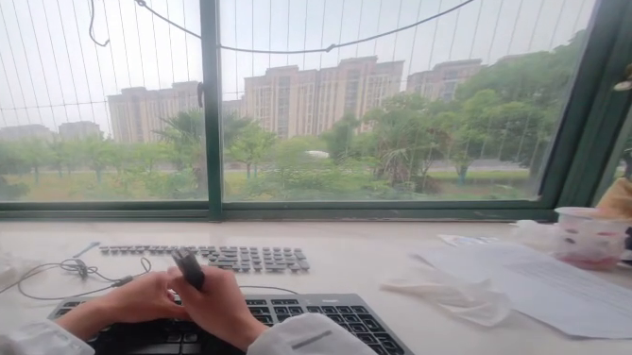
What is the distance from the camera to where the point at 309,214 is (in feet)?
3.184

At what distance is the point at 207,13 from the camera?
78.2cm

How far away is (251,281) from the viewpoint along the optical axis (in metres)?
0.476

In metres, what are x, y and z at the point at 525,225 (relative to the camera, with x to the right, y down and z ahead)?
(0.435, 0.150, 0.852)

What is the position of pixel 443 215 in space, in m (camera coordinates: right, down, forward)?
(0.354, 0.156, 1.057)

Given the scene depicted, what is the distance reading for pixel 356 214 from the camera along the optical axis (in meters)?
1.006

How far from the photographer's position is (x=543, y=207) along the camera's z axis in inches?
43.48

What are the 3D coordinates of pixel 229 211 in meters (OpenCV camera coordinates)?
(-0.254, 0.131, 0.881)

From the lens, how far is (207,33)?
79.5 cm

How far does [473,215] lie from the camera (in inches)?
42.54

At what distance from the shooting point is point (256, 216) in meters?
0.917

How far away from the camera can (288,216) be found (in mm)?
947
